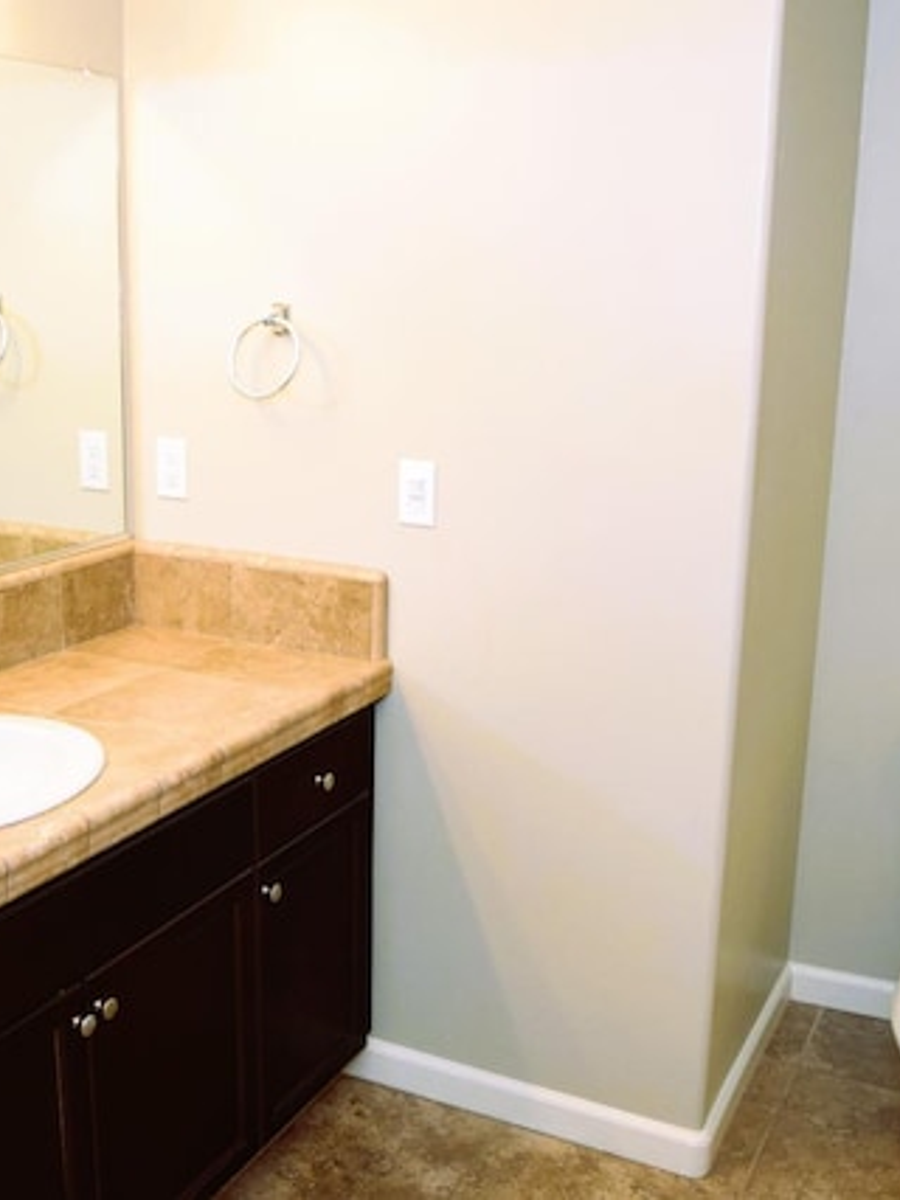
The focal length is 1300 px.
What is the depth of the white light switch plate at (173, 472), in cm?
254.9
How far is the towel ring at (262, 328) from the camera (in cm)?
239.8
